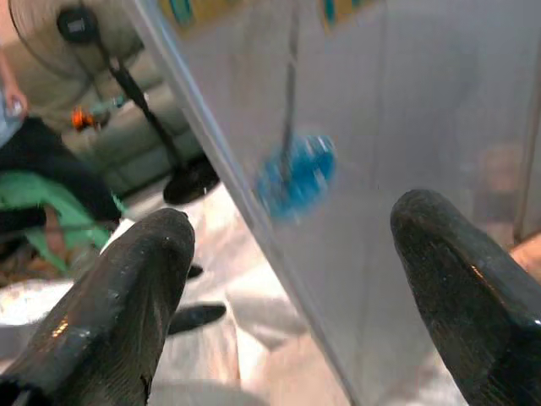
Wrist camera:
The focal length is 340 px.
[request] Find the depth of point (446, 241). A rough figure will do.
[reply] around 7 cm
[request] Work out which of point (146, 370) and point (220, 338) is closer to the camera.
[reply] point (146, 370)
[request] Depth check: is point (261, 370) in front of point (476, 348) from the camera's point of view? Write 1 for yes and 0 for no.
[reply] 0
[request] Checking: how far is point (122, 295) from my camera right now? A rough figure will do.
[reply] around 6 cm
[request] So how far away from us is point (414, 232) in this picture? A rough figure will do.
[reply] around 8 cm
